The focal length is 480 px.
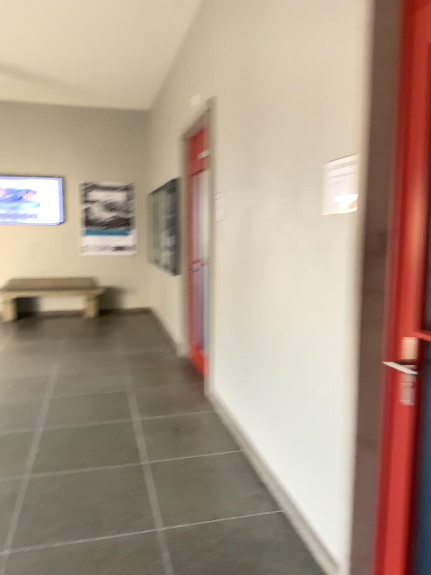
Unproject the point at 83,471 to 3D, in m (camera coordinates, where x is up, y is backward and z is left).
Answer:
(-1.09, -2.79, 0.78)

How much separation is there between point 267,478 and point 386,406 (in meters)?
1.21

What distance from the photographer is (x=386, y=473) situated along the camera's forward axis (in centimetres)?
173

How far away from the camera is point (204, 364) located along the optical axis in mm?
4531

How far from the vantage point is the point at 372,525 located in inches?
71.7

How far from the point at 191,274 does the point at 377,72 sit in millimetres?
3467

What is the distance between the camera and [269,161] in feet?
8.80

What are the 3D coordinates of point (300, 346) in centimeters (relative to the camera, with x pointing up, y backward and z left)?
(-29, -232, -41)

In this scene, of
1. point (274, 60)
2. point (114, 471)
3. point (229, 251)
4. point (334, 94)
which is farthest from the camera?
point (229, 251)

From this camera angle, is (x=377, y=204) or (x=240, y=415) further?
(x=240, y=415)

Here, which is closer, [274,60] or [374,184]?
[374,184]

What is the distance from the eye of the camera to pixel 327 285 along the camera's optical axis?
2.02 meters

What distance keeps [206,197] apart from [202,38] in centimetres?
143

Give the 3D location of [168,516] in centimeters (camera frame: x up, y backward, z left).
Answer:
(-115, -237, 24)

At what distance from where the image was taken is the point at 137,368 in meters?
4.74

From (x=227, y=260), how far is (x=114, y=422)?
1449 millimetres

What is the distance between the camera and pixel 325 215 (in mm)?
2023

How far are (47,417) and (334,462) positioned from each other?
2364mm

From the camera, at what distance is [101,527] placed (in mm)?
2279

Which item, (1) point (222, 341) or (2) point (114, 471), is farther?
(1) point (222, 341)

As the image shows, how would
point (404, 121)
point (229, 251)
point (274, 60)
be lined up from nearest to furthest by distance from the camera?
point (404, 121), point (274, 60), point (229, 251)

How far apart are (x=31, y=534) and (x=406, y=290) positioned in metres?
1.99

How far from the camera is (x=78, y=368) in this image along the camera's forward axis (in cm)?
472
